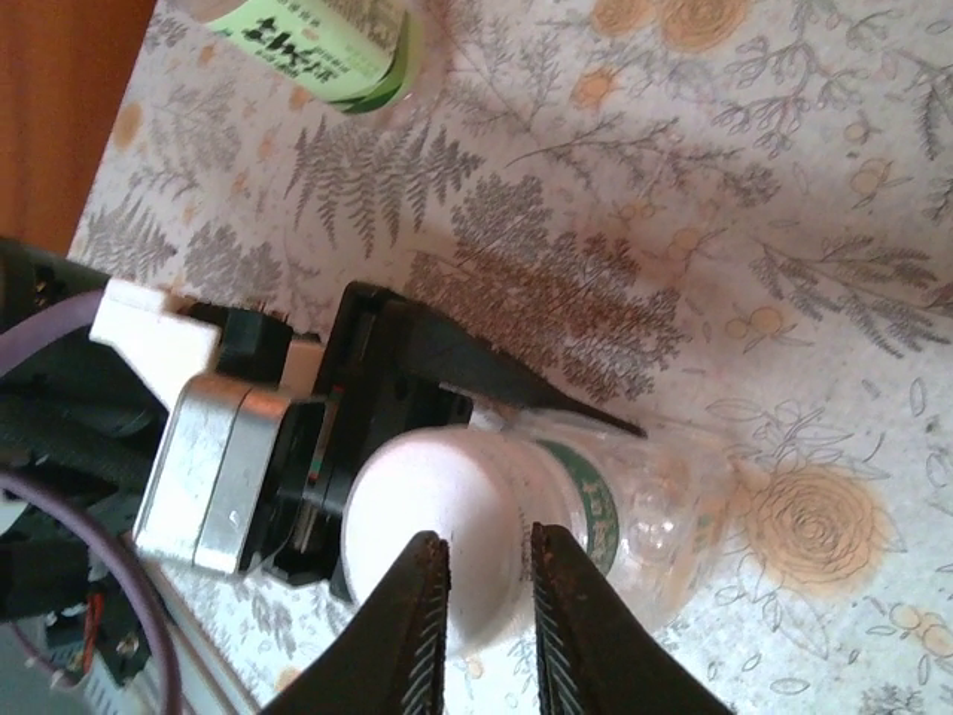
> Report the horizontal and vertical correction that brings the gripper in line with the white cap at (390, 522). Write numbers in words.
Left: eighteen millimetres, then up: zero millimetres.
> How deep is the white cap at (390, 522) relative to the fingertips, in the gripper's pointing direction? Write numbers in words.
Eight millimetres.
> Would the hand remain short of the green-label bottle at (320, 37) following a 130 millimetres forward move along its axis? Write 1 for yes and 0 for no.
1
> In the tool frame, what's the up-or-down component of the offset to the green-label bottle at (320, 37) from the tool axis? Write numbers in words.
Up: eighty-five millimetres.
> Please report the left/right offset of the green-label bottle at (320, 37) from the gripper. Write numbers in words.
Left: seventy-four millimetres.
